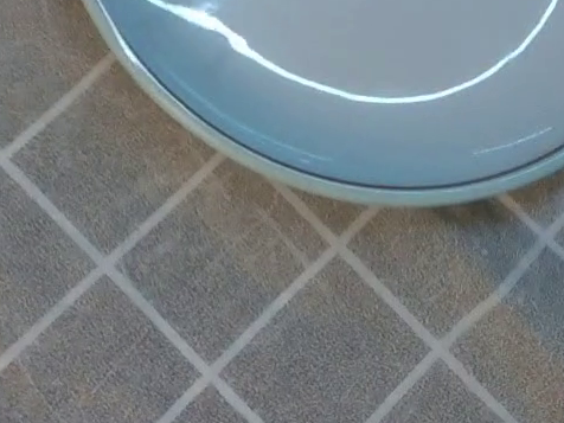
[request] Estimate depth: point column 11, row 170. No need to be exact. Tell me briefly.
[reply] The camera is separated from point column 11, row 170 by 27 centimetres.
[request] How far is point column 472, row 420 from where the picture was taken? No need to be exact. Tell me briefly.
[reply] The camera sees point column 472, row 420 at a depth of 29 centimetres.
[request] Tell me the distance from the viewpoint to point column 258, row 175. No need to be exact. Tell me briefly.
[reply] Seen from the camera, point column 258, row 175 lies at a depth of 29 centimetres.
